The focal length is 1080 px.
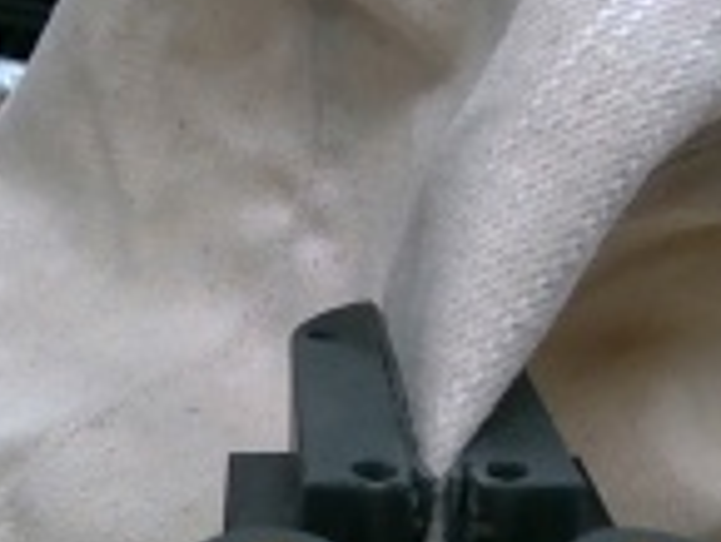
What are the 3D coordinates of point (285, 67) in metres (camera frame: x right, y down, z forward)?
(-0.012, -0.031, 0.165)

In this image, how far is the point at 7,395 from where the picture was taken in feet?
0.500

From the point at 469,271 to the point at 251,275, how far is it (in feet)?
0.239

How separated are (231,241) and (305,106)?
0.076ft

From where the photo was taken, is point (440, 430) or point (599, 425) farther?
point (599, 425)

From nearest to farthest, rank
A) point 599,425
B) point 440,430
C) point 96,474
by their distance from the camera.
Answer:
point 440,430
point 96,474
point 599,425

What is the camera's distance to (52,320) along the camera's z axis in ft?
0.526

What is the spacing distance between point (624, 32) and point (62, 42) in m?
0.103

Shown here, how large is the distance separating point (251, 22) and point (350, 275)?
42 mm

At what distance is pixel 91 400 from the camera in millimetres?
150

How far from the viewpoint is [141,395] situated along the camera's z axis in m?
0.150

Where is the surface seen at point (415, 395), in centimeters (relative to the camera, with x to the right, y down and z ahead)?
(0.5, 1.1, 9.3)

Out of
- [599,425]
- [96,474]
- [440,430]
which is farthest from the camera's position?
[599,425]

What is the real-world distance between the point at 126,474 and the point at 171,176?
0.159 feet

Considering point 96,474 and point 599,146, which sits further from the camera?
point 96,474

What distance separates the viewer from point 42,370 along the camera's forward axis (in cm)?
15.6

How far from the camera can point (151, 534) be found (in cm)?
13.7

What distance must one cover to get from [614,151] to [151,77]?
93mm

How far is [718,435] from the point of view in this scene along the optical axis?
6.41 inches

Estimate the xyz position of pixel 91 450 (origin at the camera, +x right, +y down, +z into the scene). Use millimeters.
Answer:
(-37, 24, 144)

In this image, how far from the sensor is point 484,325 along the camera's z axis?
3.59 inches

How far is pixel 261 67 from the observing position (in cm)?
16.5
